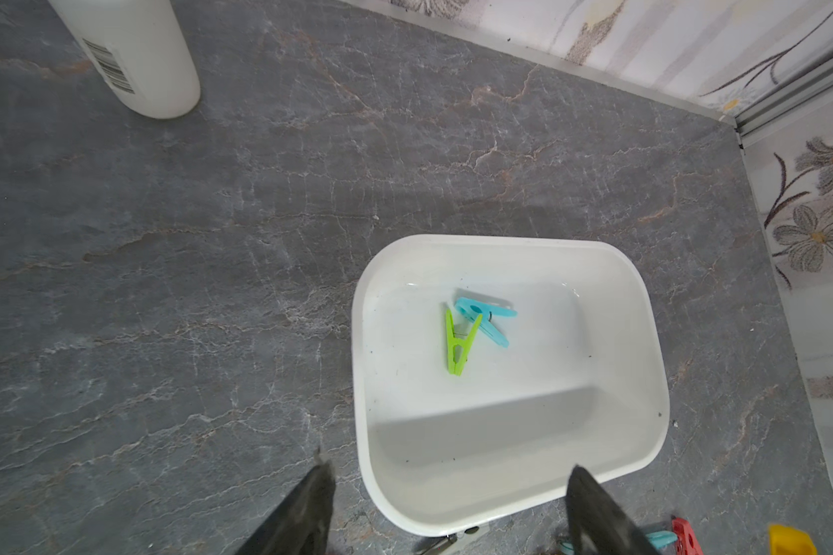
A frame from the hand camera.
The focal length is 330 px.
How far is the blue clothespin at [474, 309] displaced sideways from the gripper fingers, in centimetres?
right 2.4
39 cm forward along the gripper axis — would that still leave it short of the blue clothespin at [474, 309]? True or false?
false
Give the horizontal offset in the image from the fingertips to the green clothespin at [454, 342]. (Unit: centimetres)
right 0.6
How far must you still advance to be level with the green clothespin at [454, 342], in centimetres? Leave out the unit.
15.3
